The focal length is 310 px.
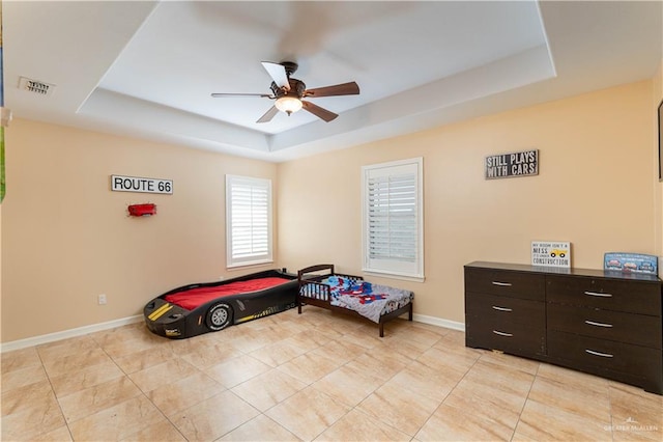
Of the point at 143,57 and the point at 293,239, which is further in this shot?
the point at 293,239

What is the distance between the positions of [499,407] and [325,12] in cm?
327

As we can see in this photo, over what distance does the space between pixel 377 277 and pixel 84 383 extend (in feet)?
11.8

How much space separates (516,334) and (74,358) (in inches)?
180

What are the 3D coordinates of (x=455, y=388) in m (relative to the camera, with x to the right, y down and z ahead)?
(1.05, 1.42, 2.61)

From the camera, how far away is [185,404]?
244 cm

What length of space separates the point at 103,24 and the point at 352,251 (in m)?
3.99

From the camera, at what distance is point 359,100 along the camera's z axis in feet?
13.0

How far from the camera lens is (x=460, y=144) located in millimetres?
3910

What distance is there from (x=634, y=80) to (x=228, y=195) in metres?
5.40

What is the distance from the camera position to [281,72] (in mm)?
2586

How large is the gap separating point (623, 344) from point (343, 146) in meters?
4.04

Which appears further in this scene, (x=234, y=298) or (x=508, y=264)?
(x=234, y=298)

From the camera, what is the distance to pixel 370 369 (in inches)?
116

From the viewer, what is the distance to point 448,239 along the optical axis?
404cm

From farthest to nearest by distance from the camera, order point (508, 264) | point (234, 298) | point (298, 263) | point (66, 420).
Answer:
point (298, 263)
point (234, 298)
point (508, 264)
point (66, 420)

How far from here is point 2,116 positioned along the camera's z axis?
3.55 ft

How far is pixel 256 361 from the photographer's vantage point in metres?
3.15

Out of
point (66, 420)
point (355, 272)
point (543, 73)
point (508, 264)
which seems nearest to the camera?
point (66, 420)

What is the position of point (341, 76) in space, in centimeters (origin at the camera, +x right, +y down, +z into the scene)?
(11, -155, 332)

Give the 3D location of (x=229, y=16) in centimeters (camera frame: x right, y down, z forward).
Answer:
(-77, -155, 234)

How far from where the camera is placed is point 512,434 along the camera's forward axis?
206 cm
